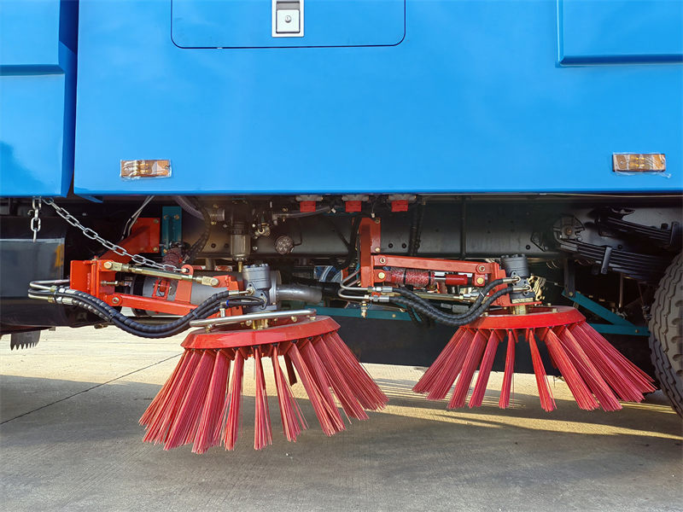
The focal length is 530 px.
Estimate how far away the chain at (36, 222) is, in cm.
167.0
